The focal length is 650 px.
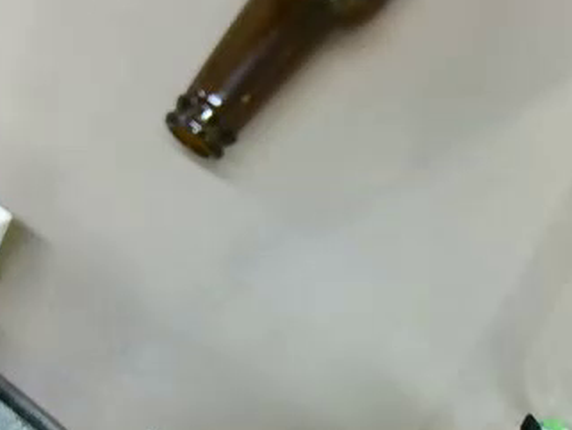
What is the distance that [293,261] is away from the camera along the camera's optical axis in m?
0.25

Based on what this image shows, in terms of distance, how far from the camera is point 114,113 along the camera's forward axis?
0.838ft

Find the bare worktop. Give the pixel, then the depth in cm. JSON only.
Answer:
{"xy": [334, 266], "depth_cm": 24.8}

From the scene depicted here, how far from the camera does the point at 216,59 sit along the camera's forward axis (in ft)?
0.85

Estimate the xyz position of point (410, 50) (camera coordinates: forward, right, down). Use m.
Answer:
(0.269, 0.053, -0.071)

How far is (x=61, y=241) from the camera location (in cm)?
24.3

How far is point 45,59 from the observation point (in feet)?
0.85

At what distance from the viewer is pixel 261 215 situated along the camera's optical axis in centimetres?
25.1

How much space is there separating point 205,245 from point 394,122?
3.60 inches

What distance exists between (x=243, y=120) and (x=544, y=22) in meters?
0.15

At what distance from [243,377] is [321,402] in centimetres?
3.1

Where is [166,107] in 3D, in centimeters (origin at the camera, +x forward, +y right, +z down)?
(25.7, -4.8, -4.4)

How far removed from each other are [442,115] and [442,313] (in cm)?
8.3

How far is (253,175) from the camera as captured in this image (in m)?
0.25

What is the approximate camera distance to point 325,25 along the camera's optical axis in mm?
269

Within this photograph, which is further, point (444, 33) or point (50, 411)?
point (444, 33)
